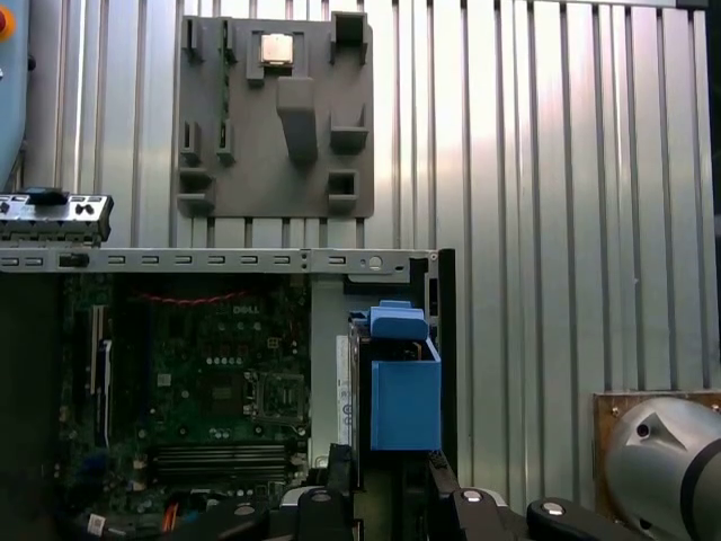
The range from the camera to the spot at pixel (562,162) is 19.8 inches.
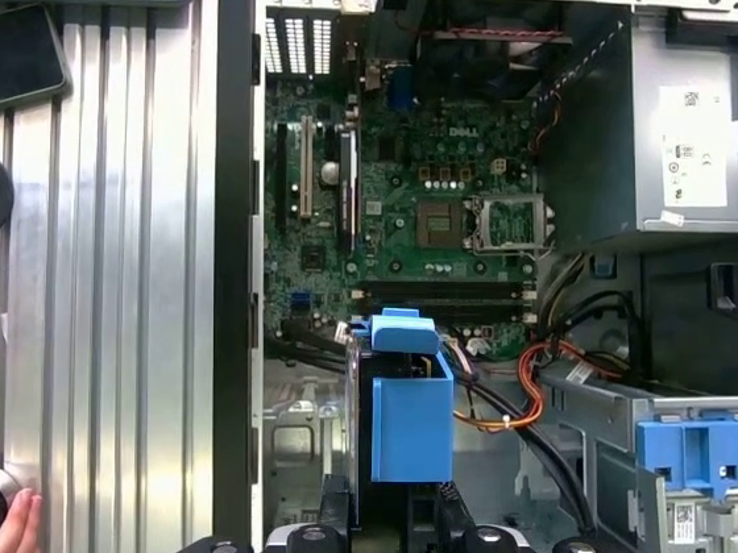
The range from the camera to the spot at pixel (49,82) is 17.5 inches.
